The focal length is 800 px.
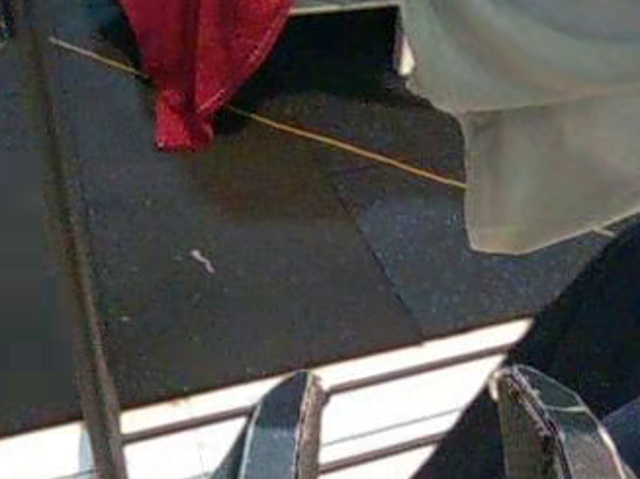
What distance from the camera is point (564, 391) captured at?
102mm

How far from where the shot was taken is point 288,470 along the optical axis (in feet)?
0.28

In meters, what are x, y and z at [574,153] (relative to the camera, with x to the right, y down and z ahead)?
(0.152, -0.051, 0.463)

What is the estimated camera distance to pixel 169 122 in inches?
62.96

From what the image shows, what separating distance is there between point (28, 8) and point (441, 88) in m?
0.22

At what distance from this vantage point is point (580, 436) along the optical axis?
0.09 metres

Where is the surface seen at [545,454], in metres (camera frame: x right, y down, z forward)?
(0.026, 0.025, 0.091)

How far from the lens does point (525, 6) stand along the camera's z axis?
41.4 centimetres

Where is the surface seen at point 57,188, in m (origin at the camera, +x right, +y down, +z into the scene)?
(-0.139, -0.027, 0.432)

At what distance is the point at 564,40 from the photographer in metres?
0.41

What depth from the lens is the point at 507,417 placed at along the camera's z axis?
0.352 feet

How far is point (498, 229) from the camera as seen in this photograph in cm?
52.3

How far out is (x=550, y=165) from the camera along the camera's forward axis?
47.5 centimetres
